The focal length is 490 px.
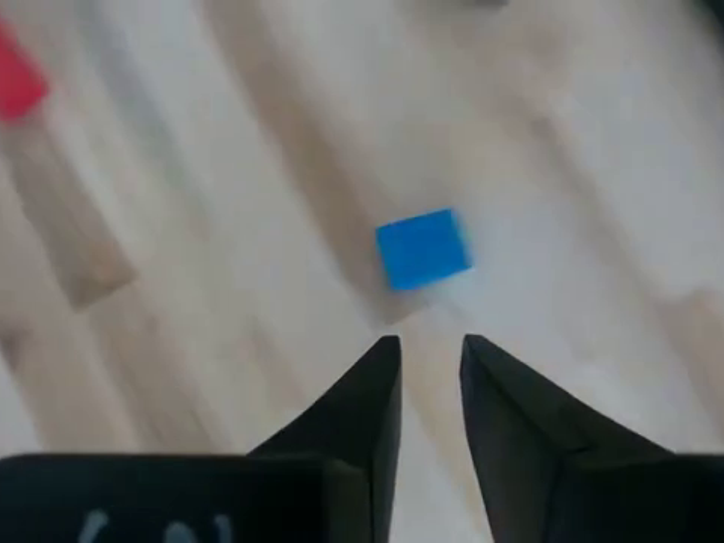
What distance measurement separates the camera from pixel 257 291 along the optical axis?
246 mm

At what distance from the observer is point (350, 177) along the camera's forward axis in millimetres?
248

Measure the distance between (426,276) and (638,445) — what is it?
0.589 feet

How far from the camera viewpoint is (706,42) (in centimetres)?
23.9

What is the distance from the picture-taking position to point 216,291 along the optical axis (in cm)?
24.8

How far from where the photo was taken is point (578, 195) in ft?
0.781

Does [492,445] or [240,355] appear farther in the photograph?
[240,355]

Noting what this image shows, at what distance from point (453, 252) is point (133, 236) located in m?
0.162

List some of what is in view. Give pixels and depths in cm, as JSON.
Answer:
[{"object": "blue cube", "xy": [421, 248], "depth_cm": 23.9}]

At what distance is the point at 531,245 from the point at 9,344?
0.875ft

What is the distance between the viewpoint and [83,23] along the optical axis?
26.7cm

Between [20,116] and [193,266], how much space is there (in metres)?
0.125

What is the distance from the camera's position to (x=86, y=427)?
0.246 meters

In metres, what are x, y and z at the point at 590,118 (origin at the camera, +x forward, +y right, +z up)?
(0.241, 0.115, 0.077)

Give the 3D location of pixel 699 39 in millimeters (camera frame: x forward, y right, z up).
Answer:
(239, 171, 118)

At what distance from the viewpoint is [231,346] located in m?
0.244

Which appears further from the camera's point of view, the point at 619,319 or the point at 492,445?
the point at 619,319
